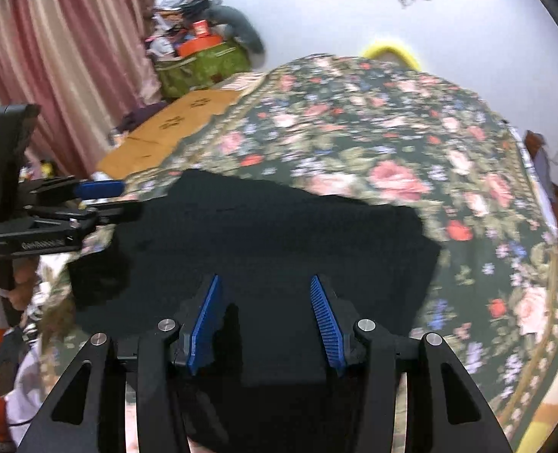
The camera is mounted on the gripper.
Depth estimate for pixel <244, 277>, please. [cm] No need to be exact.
Around 17 cm.
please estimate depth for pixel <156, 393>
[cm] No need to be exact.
It's about 4 cm away.
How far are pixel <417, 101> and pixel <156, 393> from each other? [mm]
I'd say 667 mm.
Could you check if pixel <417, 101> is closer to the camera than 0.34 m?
no
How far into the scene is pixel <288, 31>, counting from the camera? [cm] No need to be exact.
Its depth is about 113 cm.
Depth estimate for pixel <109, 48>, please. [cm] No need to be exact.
94 cm.
